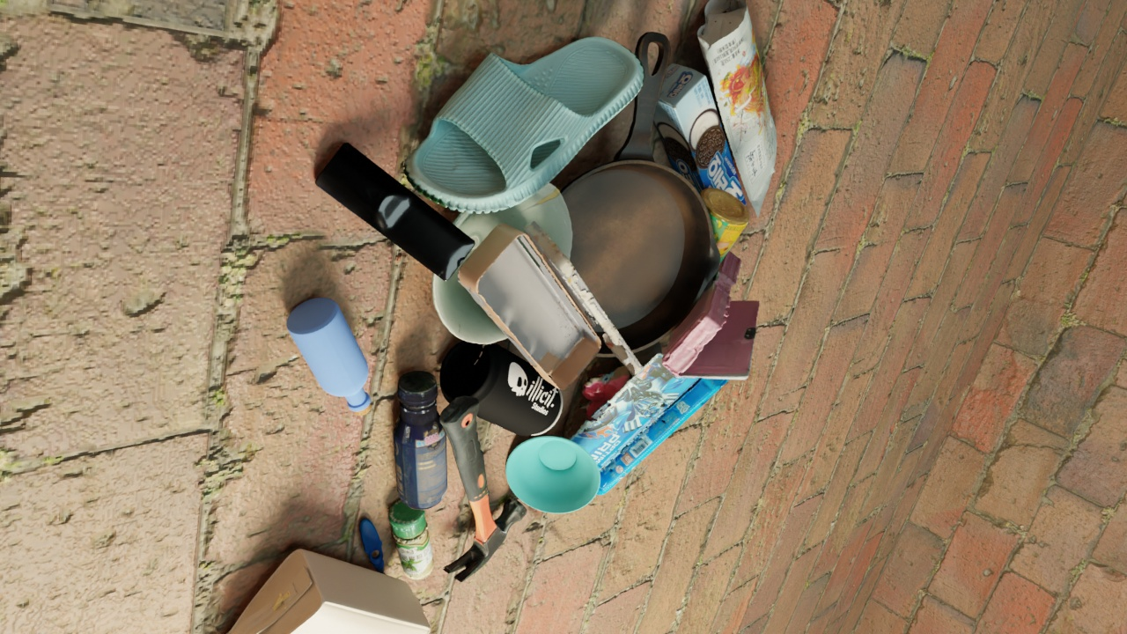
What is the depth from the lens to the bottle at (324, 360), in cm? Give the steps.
Edges: (304, 301), (360, 412)
Real size parallel to the image plane ≈ 11.6 cm
Size in pixels = √((360 − 304)² + (412 − 301)²) = 124 px
Focal length ≈ 810 px
Depth = focal length × real size ÷ size in pixels = 810 × 11.6 ÷ 124 = 75.8 cm
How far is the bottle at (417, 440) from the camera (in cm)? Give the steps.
Edges: (417, 370), (424, 510)
Real size parallel to the image plane ≈ 15.0 cm
Size in pixels = √((424 − 417)² + (510 − 370)²) = 140 px
Depth = focal length × real size ÷ size in pixels = 810 × 15.0 ÷ 140 = 86.8 cm
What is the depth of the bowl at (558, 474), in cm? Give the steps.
Edges: (505, 473), (600, 473)
Real size parallel to the image plane ≈ 12.3 cm
Size in pixels = 600 − 505 = 95 px
Depth = focal length × real size ÷ size in pixels = 810 × 12.3 ÷ 95 = 104.9 cm
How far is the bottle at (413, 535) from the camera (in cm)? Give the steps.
Edges: (402, 501), (417, 580)
Real size parallel to the image plane ≈ 9.3 cm
Size in pixels = √((417 − 402)² + (580 − 501)²) = 80 px
Depth = focal length × real size ÷ size in pixels = 810 × 9.3 ÷ 80 = 94.2 cm
